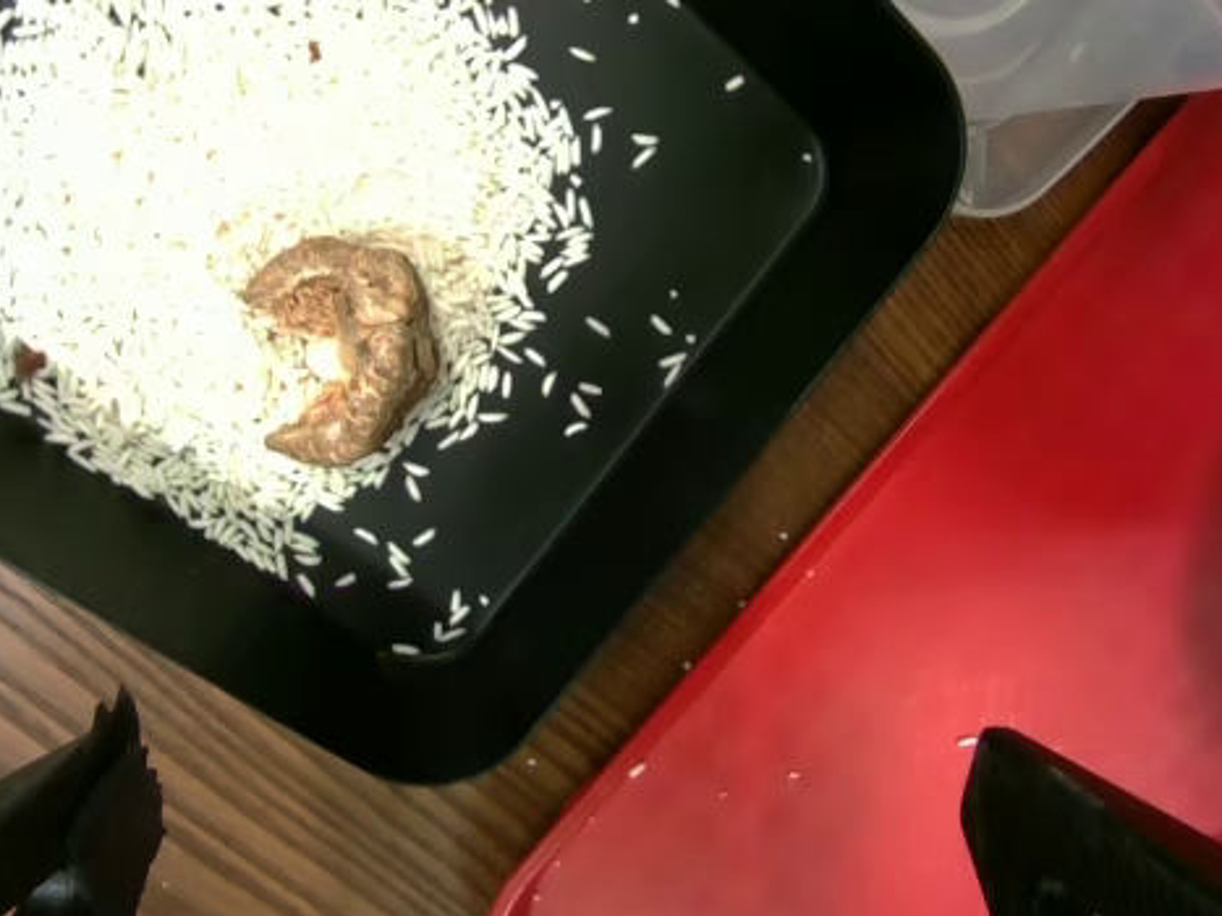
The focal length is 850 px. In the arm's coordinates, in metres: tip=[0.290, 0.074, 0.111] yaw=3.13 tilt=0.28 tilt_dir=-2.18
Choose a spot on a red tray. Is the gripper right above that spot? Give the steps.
Red tray: at (1092, 574)
Spot straight below the gripper: (478, 501)
Offset right in the picture ≈ 0.180 m
Offset up in the picture ≈ -0.028 m
Picture right, in the arm's axes = (cos(yaw), sin(yaw)) = (cos(3.13), sin(3.13)) = (-1.000, 0.012)
Picture up, in the arm's axes = (-sin(yaw), cos(yaw)) = (-0.012, -1.000)
Move = offset right × picture right + offset up × picture up = 0.180 × (-1.000, 0.012) + (-0.028) × (-0.012, -1.000) = (-0.180, 0.030) m
Goal = tip + move = (0.290, 0.074) + (-0.180, 0.030) = (0.110, 0.104) m
Distance to move = √((-0.180)² + 0.030²) = 0.182 m
Lined up (within 0.02 m)? 0.182 ≥ 0.02, so no
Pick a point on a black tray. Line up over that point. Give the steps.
Black tray: at (563, 514)
Spot straight below the gripper: (478, 501)
Offset right in the picture ≈ 0.021 m
Offset up in the picture ≈ -0.005 m
Picture right, in the arm's axes = (cos(yaw), sin(yaw)) = (cos(3.13), sin(3.13)) = (-1.000, 0.012)
Picture up, in the arm's axes = (-sin(yaw), cos(yaw)) = (-0.012, -1.000)
Move = offset right × picture right + offset up × picture up = 0.021 × (-1.000, 0.012) + (-0.005) × (-0.012, -1.000) = (-0.021, 0.005) m
Goal = tip + move = (0.290, 0.074) + (-0.021, 0.005) = (0.269, 0.079) m
Distance to move = √((-0.021)² + 0.005²) = 0.022 m
Lined up before moving (within 0.02 m)? 0.022 ≥ 0.02, so no
